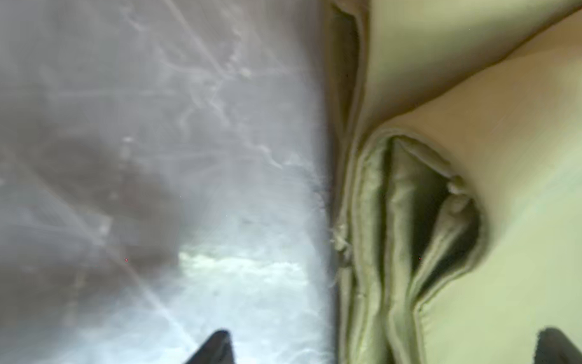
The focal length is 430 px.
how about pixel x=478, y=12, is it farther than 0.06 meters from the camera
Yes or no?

Yes

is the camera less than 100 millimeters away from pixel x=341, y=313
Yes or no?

No

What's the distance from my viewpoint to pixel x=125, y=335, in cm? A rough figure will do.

12

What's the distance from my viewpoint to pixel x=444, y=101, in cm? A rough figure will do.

10

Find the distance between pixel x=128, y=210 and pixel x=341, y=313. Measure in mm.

75

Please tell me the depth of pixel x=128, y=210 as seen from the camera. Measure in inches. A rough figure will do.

4

